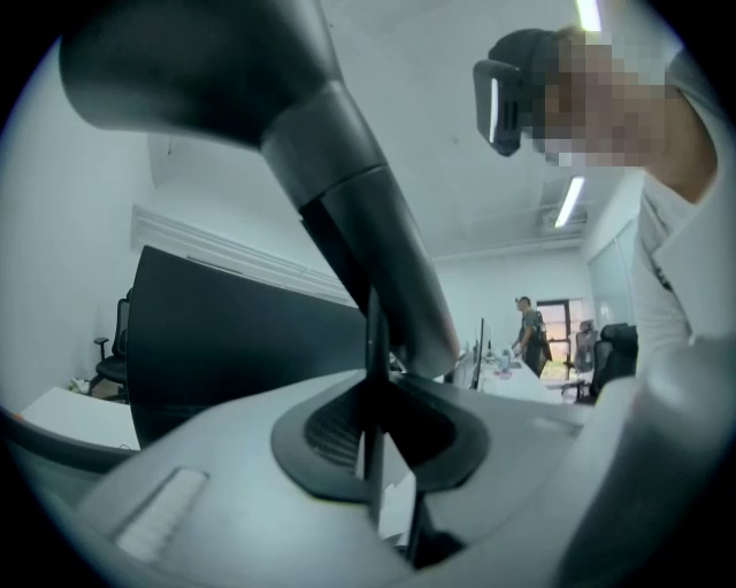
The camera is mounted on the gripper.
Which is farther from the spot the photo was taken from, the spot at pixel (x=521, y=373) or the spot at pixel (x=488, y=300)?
the spot at pixel (x=488, y=300)

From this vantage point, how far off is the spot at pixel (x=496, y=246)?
around 3.59m

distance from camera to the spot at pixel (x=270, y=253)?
around 2.47m

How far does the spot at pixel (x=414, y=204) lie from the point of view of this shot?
around 3.20m

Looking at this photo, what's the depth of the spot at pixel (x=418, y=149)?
around 2.08m

